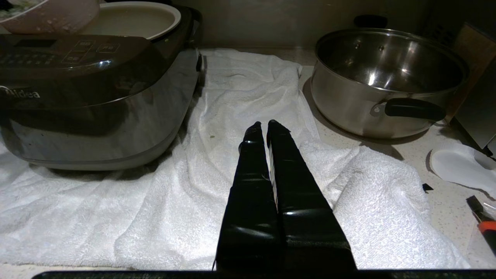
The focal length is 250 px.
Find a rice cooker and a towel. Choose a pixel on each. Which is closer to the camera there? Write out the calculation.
Rice cooker: at (97, 89), depth ≈ 26.1 cm
Towel: at (133, 218), depth ≈ 33.1 cm
Depths: 26.1 < 33.1
Closer: rice cooker
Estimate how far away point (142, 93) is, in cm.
29.2
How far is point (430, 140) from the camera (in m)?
0.453
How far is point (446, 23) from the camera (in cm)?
49.5
